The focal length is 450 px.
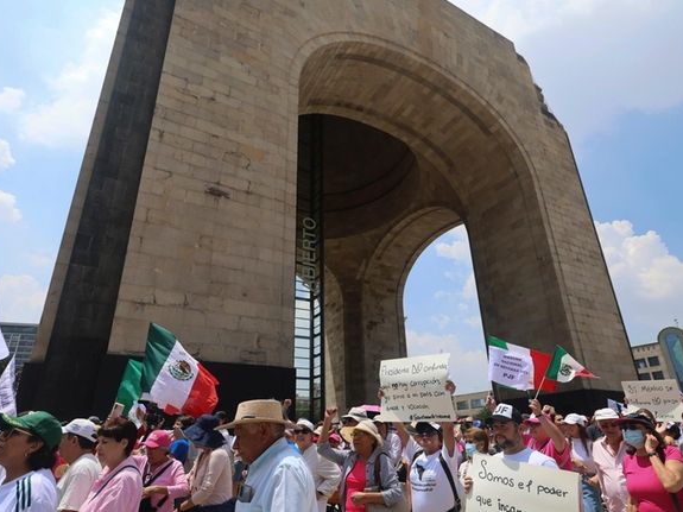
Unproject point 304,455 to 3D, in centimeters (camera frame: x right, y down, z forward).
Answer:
(-38, 209, 468)

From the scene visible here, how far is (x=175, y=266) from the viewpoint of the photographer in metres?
7.74

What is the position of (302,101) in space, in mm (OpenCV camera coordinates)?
(-1192, -4727, 13692)

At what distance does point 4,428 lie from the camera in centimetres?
225

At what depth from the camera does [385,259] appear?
2170 cm

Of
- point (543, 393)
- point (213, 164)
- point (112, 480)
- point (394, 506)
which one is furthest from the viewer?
point (543, 393)

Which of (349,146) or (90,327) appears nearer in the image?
(90,327)

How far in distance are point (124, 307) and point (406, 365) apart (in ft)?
16.3

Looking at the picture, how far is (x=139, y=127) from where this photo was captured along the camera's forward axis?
8.70 m

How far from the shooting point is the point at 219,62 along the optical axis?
9.71 m

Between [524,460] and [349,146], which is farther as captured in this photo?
[349,146]

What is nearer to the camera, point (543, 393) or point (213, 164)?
point (213, 164)

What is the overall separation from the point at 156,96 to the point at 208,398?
21.1 ft

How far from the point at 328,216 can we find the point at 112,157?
14942 mm

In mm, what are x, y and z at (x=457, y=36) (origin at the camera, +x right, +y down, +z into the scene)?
(3985, -7507, 15227)

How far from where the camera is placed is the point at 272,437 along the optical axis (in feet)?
7.37

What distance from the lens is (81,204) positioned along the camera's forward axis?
7.83 metres

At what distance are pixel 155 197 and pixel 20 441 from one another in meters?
6.35

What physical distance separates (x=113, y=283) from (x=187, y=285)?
1.21 m

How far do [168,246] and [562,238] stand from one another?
1170cm

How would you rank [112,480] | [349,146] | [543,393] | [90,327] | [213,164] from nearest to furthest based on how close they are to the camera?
1. [112,480]
2. [90,327]
3. [213,164]
4. [543,393]
5. [349,146]

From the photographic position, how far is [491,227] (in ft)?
51.4

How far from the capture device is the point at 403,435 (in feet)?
15.4
